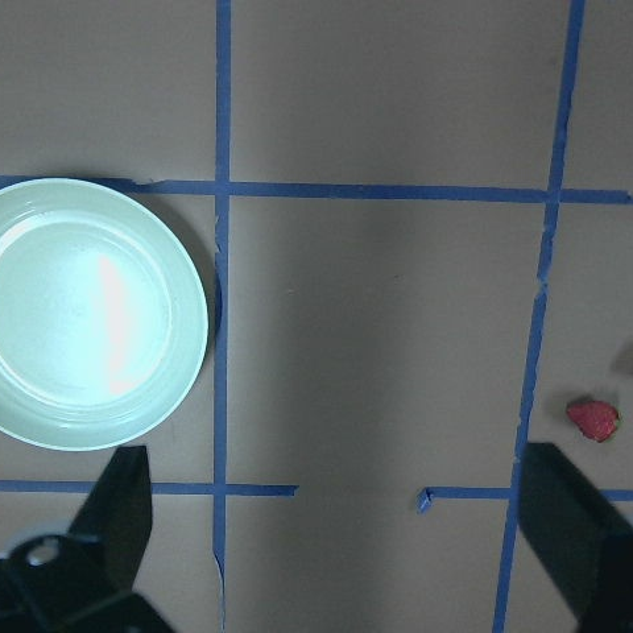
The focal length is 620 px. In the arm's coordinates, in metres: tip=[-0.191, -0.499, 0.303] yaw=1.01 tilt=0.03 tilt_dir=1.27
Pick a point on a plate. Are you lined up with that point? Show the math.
Plate: pixel (69, 310)
Spot straight below the gripper: (300, 286)
Offset right in the image ≈ -0.168 m
Offset up in the image ≈ -0.015 m
Image right, in the arm's axes = (cos(yaw), sin(yaw)) = (cos(1.01), sin(1.01)) = (0.532, 0.847)
Image up, in the arm's axes = (-sin(yaw), cos(yaw)) = (-0.847, 0.532)
Move = offset right * image right + offset up * image up = -0.168 * (0.532, 0.847) + (-0.015) * (-0.847, 0.532) = (-0.077, -0.150) m
New position = tip + move = (-0.191, -0.499) + (-0.077, -0.150) = (-0.268, -0.649) m
Distance to move = sqrt((-0.077)^2 + (-0.150)^2) = 0.169 m
Lined up (within 0.02 m)? 0.169 >= 0.02, so no
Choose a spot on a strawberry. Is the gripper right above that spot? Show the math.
Strawberry: pixel (596, 418)
Spot straight below the gripper: (300, 286)
Offset right in the image ≈ 0.219 m
Offset up in the image ≈ -0.100 m
Image right, in the arm's axes = (cos(yaw), sin(yaw)) = (cos(1.01), sin(1.01)) = (0.532, 0.847)
Image up, in the arm's axes = (-sin(yaw), cos(yaw)) = (-0.847, 0.532)
Move = offset right * image right + offset up * image up = 0.219 * (0.532, 0.847) + (-0.100) * (-0.847, 0.532) = (0.201, 0.132) m
New position = tip + move = (-0.191, -0.499) + (0.201, 0.132) = (0.010, -0.367) m
Distance to move = sqrt(0.201^2 + 0.132^2) = 0.240 m
Lined up (within 0.02 m)? 0.240 >= 0.02, so no
